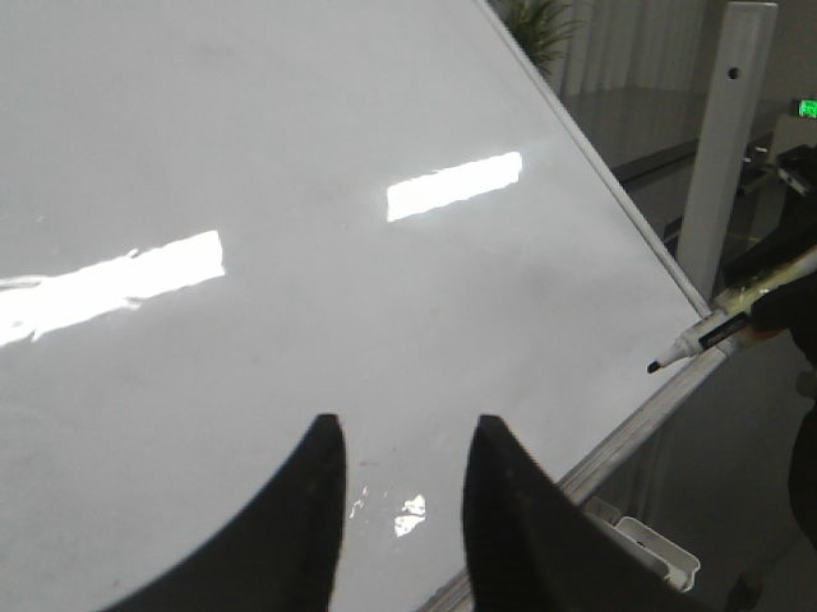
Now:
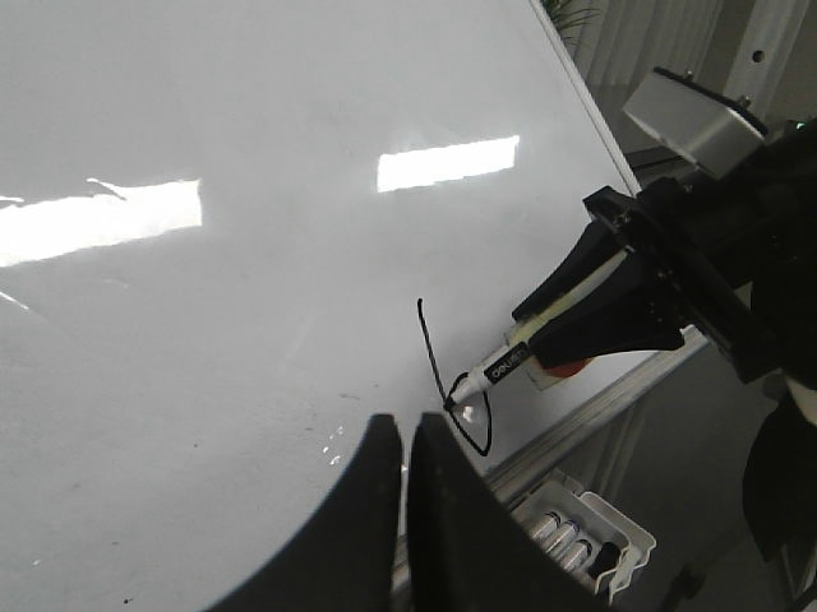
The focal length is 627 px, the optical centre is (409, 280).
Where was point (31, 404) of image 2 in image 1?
[66, 512]
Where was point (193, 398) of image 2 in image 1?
[217, 484]
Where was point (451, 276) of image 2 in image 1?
[456, 326]
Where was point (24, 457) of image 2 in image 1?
[64, 563]
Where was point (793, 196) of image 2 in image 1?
moved
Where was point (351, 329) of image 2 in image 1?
[363, 394]
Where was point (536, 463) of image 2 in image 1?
hidden
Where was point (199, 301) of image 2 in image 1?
[215, 388]
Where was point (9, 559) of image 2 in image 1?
out of view
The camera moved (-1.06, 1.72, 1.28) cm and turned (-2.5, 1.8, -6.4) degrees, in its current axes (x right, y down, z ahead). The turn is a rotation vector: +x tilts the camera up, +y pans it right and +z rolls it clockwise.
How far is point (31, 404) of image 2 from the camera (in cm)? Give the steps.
Same point in image 1: (66, 512)
Lens distortion: small
With the camera's turn undone = (66, 512) rotated by (2.5, -1.8, 6.4) degrees = (22, 445)
Parallax in y = 445 - 404 = 41 px
Pixels from centre = 445 - 280 = 165 px
Depth = (focal length * move down - pixels from centre * move ahead) / parallax = (627 * 1.72 - 165 * 1.28) / 41 = (1078.44 - 211.2) / 41 = 867.24 / 41 = 21.2 cm
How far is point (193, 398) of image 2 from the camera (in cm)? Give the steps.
Same point in image 1: (217, 484)
Lens distortion: small
With the camera's turn undone = (217, 484) rotated by (2.5, -1.8, 6.4) degrees = (178, 433)
Parallax in y = 433 - 398 = 35 px
Pixels from centre = 433 - 280 = 153 px
Depth = (focal length * move down - pixels from centre * move ahead) / parallax = (627 * 1.72 - 153 * 1.28) / 35 = (1078.44 - 195.84) / 35 = 882.6 / 35 = 25.2 cm
